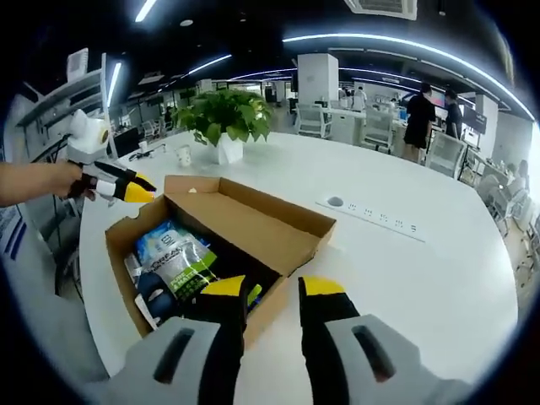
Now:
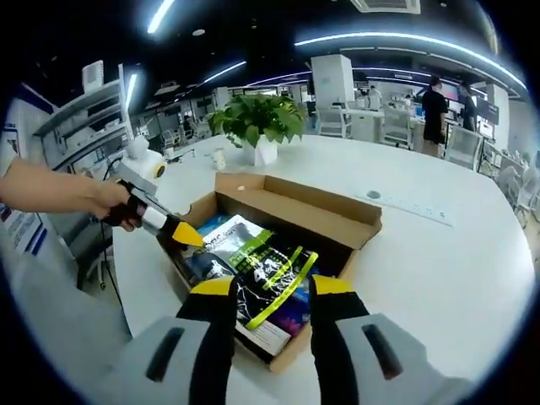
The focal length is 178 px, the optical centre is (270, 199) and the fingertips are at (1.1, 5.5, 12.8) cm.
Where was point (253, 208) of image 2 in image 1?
[195, 218]
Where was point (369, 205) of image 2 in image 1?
[323, 216]
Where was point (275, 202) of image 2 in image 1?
[223, 210]
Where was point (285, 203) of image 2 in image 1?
[234, 211]
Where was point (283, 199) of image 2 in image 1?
[234, 205]
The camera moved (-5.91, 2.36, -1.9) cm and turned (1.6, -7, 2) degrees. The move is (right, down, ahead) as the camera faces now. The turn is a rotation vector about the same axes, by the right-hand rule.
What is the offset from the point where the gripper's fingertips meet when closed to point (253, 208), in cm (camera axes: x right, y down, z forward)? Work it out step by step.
Match in image 1: (195, 218)
Lens distortion: too large to triangulate
Depth ≈ 28.4 cm
Right of the camera = (x - centre x) · depth / focal length = (253 - 270) · 28.4 / 178 = -2.7 cm
Down from the camera = (y - centre y) · depth / focal length = (208 - 199) · 28.4 / 178 = 1.4 cm
Offset = (right, down, depth) - fingertips = (-2.7, 1.4, 28.4) - (1.1, 5.5, 12.8) = (-3.8, -4.1, 15.6) cm
Is that point where the fingertips would close? no
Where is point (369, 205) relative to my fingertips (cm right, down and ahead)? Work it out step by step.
Match in image 1: (323, 216)
Lens distortion: too large to triangulate
Depth ≈ 29.9 cm
Right of the camera ≈ 18.6 cm
Down from the camera ≈ 1.0 cm
Offset = (right, down, depth) - fingertips = (18.6, 1.0, 29.9) - (1.1, 5.5, 12.8) = (17.5, -4.5, 17.1) cm
Is that point where the fingertips would close? no
